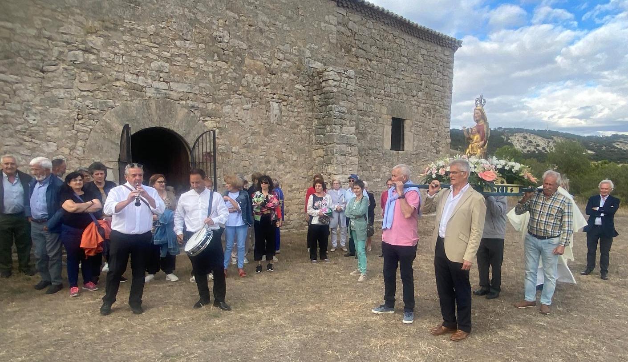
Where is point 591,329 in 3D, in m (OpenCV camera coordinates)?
(3.14, 1.68, 4.21)

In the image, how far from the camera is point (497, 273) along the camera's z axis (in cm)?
508

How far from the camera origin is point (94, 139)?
6.59 m

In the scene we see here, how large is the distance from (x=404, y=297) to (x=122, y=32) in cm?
662

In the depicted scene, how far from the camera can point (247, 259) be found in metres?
7.14

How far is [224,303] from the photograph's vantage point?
15.0 ft

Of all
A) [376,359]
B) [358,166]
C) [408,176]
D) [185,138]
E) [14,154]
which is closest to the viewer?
[376,359]

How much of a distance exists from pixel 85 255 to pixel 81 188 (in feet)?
3.03

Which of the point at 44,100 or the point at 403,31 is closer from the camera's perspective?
the point at 44,100

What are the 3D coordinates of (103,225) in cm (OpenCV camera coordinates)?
(-278, 59, 491)

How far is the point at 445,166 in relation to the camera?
14.6ft

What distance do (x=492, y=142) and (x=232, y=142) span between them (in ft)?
171

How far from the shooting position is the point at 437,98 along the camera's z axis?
44.3 ft

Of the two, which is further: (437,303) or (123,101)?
(123,101)

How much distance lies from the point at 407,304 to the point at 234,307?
2.11 meters

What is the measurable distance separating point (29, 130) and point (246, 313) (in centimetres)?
483

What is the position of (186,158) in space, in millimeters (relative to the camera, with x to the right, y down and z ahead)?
(-2765, -498, 8070)

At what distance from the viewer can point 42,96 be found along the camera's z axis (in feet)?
20.3

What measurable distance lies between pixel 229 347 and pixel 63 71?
5.59 meters

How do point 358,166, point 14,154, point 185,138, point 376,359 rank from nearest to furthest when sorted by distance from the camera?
point 376,359, point 14,154, point 185,138, point 358,166

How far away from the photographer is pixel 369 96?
37.6 feet

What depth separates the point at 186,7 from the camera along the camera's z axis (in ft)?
24.6

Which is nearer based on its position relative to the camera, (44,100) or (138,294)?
(138,294)
